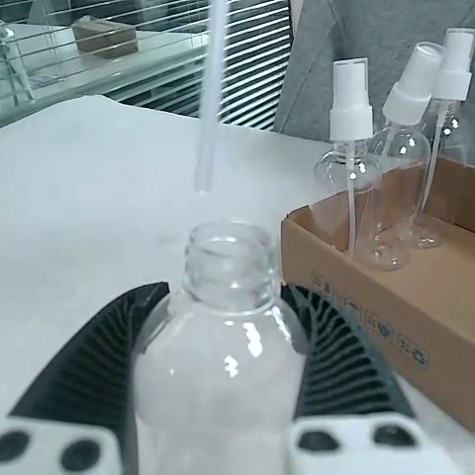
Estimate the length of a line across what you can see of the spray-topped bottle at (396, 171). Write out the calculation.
Real size ≈ 14.9 cm
Edge pixels: (384, 269), (413, 50)
Apparent size = √((413 - 384)² + (269 - 50)²) = 221 px
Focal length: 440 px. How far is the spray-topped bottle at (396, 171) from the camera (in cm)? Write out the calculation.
Distance from the camera = focal length × real size / apparent size = 440 × 14.9 / 221 = 29.7 cm
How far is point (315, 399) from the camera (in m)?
0.087
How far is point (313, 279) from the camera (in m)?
0.288
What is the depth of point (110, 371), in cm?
9.6
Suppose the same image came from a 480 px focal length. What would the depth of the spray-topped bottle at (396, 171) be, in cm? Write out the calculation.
Distance from the camera = focal length × real size / apparent size = 480 × 14.9 / 221 = 32.4 cm
